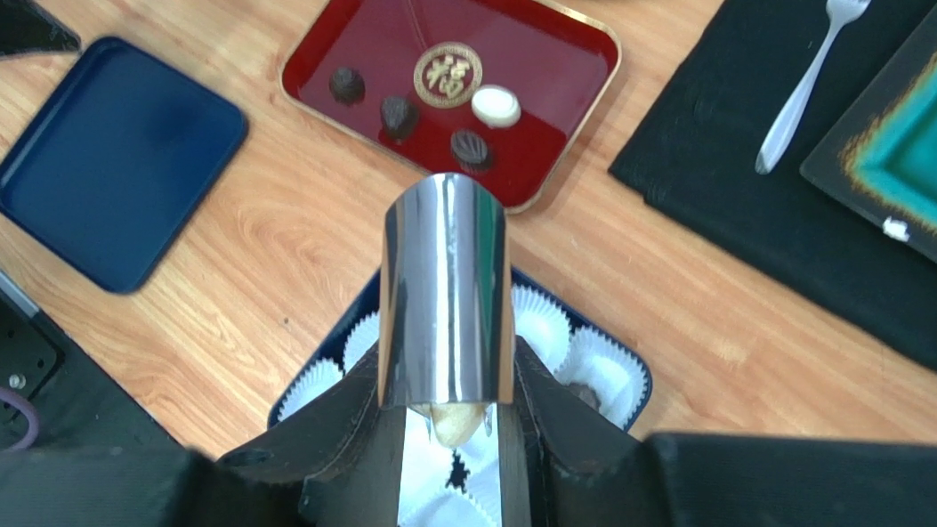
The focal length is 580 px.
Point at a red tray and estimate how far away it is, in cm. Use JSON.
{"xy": [555, 39], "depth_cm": 45.3}
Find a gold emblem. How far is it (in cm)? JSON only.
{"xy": [447, 76], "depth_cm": 46.1}
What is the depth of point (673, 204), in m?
0.400
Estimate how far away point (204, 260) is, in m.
0.463
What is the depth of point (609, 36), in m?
0.429
